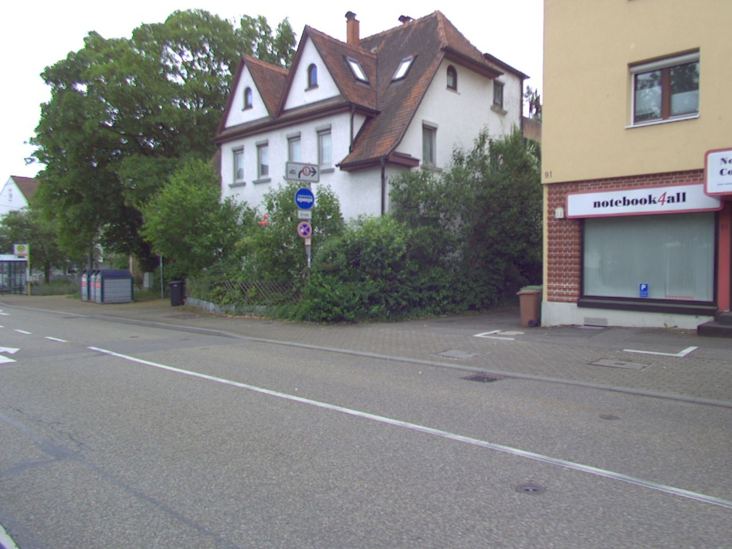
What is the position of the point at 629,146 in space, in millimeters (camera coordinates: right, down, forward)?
(5832, -2766, 11662)

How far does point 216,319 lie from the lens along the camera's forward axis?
1852 cm

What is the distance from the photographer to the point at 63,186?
2954 centimetres

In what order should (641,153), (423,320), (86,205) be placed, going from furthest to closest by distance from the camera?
(86,205), (423,320), (641,153)

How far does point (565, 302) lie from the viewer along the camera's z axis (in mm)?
12925

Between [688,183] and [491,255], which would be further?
[491,255]

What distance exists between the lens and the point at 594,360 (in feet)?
29.2

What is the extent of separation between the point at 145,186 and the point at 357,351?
1857 centimetres

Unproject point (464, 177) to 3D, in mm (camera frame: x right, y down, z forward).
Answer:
(3119, -2988, 17011)

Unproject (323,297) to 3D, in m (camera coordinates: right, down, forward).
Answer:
(-1.08, 0.57, 14.31)

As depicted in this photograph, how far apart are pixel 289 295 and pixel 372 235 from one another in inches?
127

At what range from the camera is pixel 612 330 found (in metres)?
12.1

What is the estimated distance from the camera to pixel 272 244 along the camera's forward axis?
15.7m

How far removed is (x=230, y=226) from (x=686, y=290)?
15.0 m

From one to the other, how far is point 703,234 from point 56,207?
1421 inches

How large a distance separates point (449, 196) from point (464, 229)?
3.96 ft

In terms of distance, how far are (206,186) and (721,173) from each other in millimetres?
16481

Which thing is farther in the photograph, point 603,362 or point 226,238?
point 226,238

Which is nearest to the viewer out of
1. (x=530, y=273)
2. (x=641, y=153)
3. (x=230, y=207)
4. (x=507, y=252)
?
(x=641, y=153)

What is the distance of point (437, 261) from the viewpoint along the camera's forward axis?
655 inches

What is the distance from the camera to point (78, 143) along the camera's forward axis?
2719 cm

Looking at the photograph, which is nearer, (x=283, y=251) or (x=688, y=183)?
(x=688, y=183)

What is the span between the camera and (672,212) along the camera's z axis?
1097 cm
